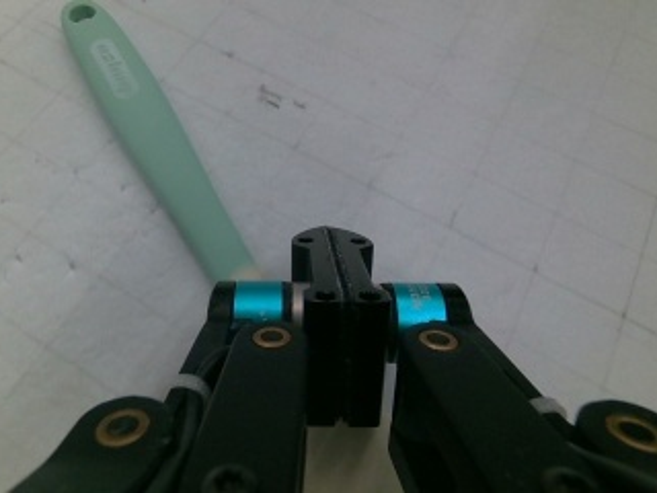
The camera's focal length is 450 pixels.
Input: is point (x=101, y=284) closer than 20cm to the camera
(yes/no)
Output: yes
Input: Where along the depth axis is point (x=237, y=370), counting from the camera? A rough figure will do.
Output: 6cm
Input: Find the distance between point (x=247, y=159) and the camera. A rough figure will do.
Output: 13cm
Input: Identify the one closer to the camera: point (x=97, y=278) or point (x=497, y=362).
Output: point (x=497, y=362)
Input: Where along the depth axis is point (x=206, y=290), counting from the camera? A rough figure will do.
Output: 11cm
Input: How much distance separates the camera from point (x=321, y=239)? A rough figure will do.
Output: 10cm
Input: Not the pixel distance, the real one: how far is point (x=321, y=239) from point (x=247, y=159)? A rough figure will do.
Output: 4cm
